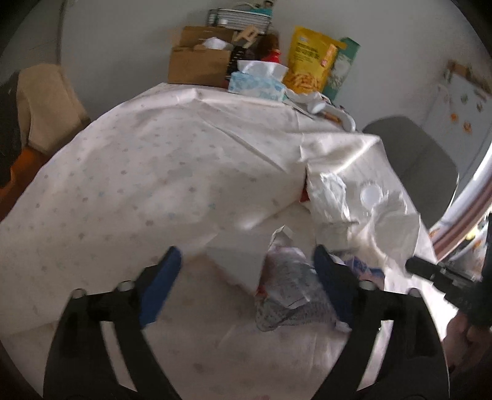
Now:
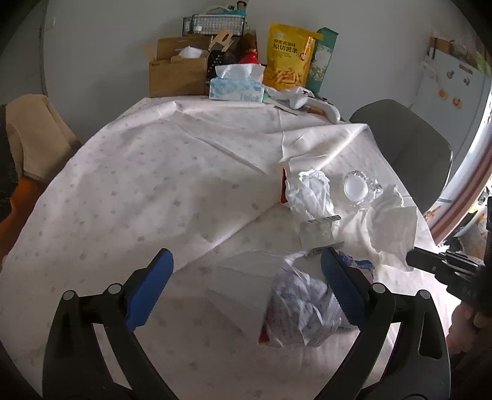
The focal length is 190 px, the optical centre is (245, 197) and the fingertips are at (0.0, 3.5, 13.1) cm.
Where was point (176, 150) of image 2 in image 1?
[194, 136]
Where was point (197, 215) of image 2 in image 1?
[213, 205]
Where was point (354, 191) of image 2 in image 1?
[370, 200]
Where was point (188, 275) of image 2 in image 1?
[201, 266]
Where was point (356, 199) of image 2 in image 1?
[370, 208]
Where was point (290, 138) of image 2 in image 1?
[309, 140]
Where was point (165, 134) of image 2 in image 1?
[183, 119]
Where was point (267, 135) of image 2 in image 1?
[286, 134]
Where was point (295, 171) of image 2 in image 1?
[314, 173]
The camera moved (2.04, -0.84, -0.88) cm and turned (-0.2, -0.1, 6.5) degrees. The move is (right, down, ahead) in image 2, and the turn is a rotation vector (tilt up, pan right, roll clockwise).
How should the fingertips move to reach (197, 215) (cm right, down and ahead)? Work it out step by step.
In image 1: (213, 205)
Lens distortion: too large to triangulate
Depth by eye ≈ 19.4 cm
Right of the camera ≈ -5.1 cm
Down from the camera ≈ 1.9 cm
Offset = (right, down, depth) - fingertips = (-5.1, 1.9, 19.4) - (0.0, 3.5, 13.1) = (-5.1, -1.6, 6.3) cm
Would closing now pinch that exact spot? no
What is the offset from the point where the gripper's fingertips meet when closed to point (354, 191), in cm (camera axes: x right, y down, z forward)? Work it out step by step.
In image 1: (370, 200)
Lens distortion: too large to triangulate
Depth by eye ≈ 21.1 cm
Right of the camera ≈ 13.7 cm
Down from the camera ≈ -0.7 cm
Offset = (right, down, depth) - fingertips = (13.7, -0.7, 21.1) - (0.0, 3.5, 13.1) = (13.7, -4.2, 8.0) cm
Would closing now pinch that exact spot? no
